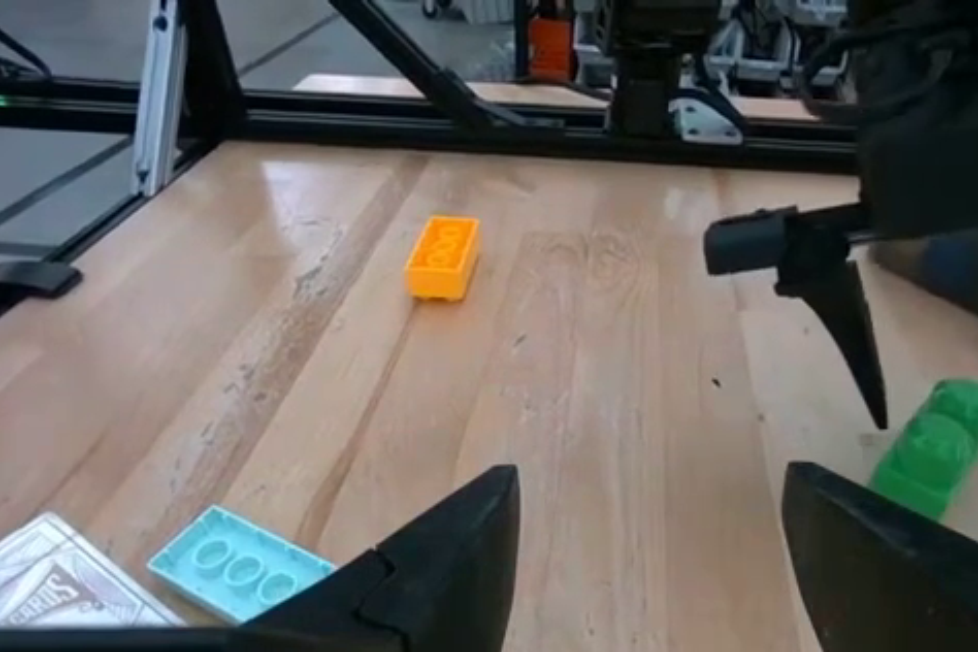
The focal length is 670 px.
<question>With x increasing to the right across the image, is the x-coordinate of the green block near (927, 463) less than that of the orange block near (442, 258)?</question>
<answer>no</answer>
<question>Suppose one were moved onto the camera's line of sight to the other, both keeping their distances. Which of the green block near (927, 463) or the orange block near (442, 258) would do the blocking?</question>
<answer>the green block</answer>
<question>Which side of the light-blue block near (225, 564) do I nudge, right or left, so it ends up farther from the middle of the image?</question>
<answer>right</answer>
<question>With y measured upward from the image's bottom edge, which of the green block near (927, 463) or the light-blue block near (225, 564) comes first when sorting by y descending?</question>
<answer>the green block</answer>
<question>Spin the picture half a turn in its own plane. Which side of the green block near (927, 463) is the light-blue block near (225, 564) on then, right or left?</question>
<answer>right</answer>
